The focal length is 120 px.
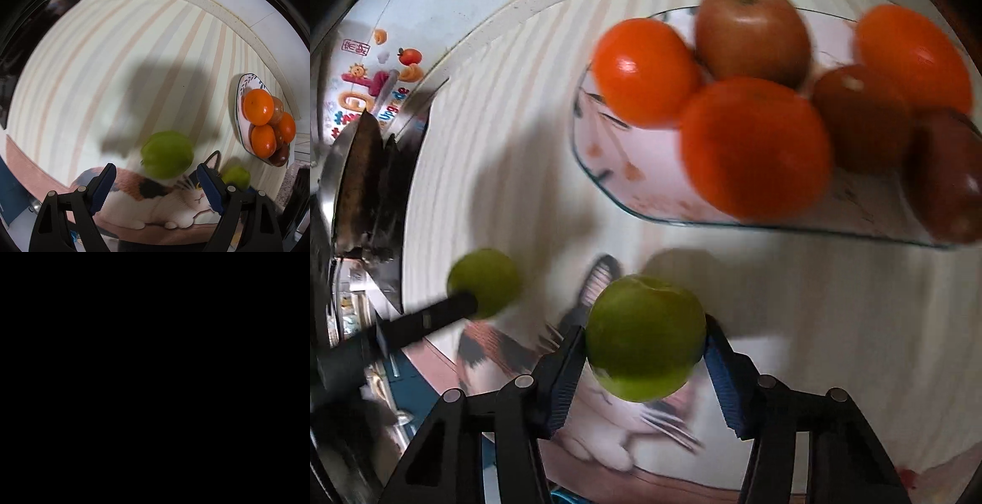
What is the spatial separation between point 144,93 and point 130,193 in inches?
5.62

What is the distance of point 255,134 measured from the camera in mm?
158

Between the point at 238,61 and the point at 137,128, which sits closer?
the point at 137,128

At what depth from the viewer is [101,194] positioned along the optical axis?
0.243ft

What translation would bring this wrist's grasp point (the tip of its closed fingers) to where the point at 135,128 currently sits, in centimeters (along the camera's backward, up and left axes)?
(-2.2, 3.9, 2.6)

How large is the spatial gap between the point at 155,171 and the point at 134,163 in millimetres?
47

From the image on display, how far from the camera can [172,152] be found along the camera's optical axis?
112mm

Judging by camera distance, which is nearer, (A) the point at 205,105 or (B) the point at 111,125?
(B) the point at 111,125

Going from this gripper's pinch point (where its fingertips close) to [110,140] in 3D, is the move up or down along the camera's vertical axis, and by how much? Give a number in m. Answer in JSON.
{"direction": "up", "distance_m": 0.022}

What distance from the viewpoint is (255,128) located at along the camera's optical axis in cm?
16.2

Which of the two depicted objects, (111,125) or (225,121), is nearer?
(111,125)

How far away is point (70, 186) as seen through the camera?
0.137 metres

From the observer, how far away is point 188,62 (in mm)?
163

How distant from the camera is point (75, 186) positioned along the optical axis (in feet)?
0.456

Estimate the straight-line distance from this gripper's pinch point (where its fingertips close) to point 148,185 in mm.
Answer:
52

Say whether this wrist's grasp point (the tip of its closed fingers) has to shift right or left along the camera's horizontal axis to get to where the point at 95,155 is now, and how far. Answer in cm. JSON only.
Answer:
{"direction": "left", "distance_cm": 8.1}

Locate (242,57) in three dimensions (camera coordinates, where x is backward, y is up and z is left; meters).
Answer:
(-0.188, 0.180, -0.209)

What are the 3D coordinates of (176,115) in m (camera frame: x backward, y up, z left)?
(-0.162, 0.022, -0.029)

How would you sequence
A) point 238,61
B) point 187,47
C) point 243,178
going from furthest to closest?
point 238,61 → point 187,47 → point 243,178

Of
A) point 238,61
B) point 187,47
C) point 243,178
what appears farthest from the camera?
point 238,61

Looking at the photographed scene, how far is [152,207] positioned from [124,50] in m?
0.245

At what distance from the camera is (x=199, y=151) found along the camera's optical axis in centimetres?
17.1

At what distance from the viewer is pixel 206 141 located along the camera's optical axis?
173 millimetres

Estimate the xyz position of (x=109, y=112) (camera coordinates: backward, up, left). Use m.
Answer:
(-0.146, 0.024, 0.061)

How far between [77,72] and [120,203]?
0.681 ft

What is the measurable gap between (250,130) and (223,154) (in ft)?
0.277

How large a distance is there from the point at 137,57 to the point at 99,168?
16.7 centimetres
